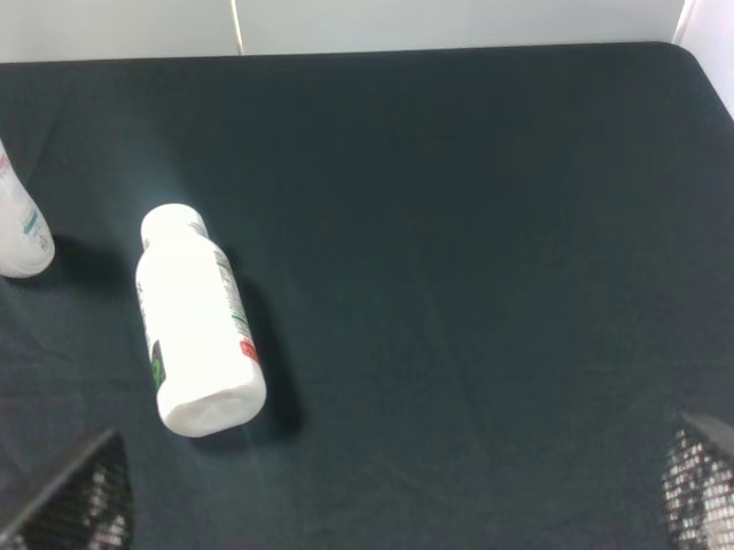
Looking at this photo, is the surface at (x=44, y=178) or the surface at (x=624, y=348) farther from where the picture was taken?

surface at (x=44, y=178)

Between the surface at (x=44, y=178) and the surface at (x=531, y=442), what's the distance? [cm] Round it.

40

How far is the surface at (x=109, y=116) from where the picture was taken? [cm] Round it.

59

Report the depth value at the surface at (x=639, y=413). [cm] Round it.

41

